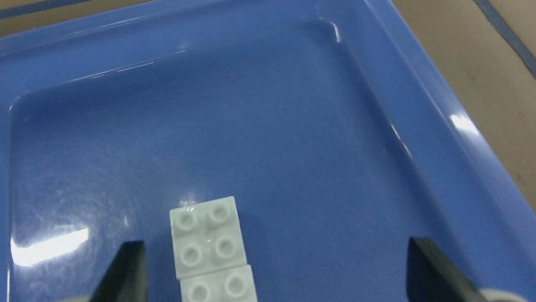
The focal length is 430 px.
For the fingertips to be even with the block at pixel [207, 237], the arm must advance 1.5 in.
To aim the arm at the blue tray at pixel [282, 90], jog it 0.5 in right and 2.0 in up.
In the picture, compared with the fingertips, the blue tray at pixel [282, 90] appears higher.
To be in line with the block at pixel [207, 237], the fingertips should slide 1.1 in left.
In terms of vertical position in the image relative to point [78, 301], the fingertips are further up.
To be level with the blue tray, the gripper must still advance 4.3 in.
